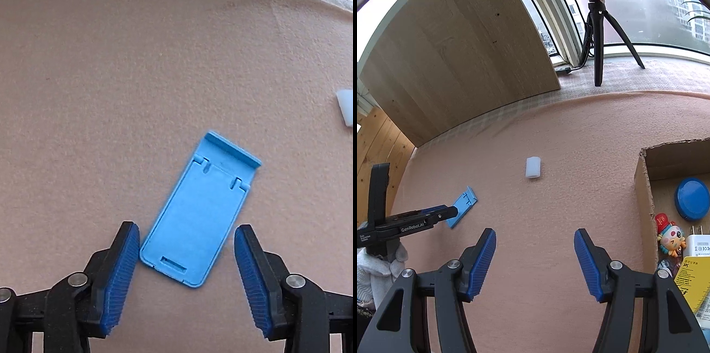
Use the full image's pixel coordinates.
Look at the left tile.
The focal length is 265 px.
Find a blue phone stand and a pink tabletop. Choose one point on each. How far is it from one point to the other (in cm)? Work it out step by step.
Blue phone stand: pixel (201, 210), depth: about 13.3 cm
Pink tabletop: pixel (56, 107), depth: about 13.4 cm
Offset across the image: about 9.7 cm
Depth offset = 13.4 - 13.3 = 0.1 cm
Straight-line distance = sqrt(offset across the image^2 + depth offset^2) = sqrt(9.7^2 + 0.1^2) = 9.7 cm
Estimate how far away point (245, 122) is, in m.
0.158
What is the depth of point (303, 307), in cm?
6.3
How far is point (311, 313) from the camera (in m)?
0.060
